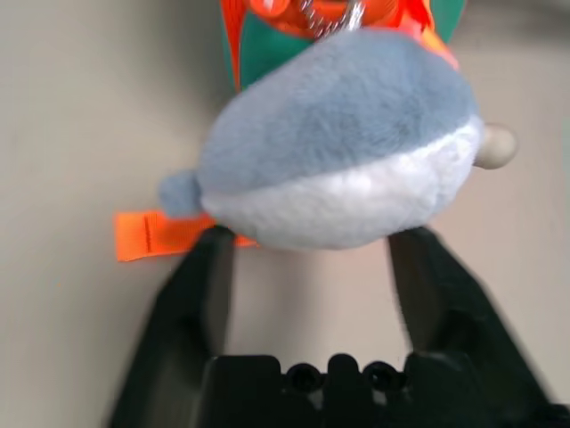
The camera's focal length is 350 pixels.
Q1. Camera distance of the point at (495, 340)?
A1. 7.1 cm.

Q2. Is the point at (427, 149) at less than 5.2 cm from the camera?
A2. No.

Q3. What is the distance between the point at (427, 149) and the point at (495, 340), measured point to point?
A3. 4.4 cm.

